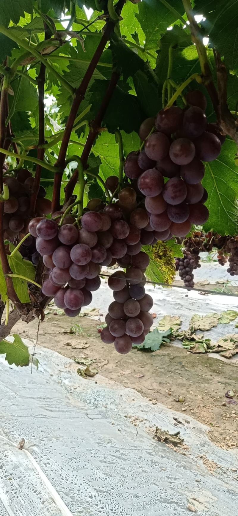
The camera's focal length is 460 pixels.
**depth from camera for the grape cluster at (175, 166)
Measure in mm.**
391 millimeters.

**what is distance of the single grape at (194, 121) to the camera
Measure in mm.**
377 millimeters.

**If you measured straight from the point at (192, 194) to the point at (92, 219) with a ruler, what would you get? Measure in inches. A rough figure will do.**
4 inches.

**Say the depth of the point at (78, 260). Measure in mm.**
417 millimeters.

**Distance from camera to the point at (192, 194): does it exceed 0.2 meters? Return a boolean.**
True

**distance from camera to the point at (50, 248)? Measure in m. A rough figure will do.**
0.43 meters.

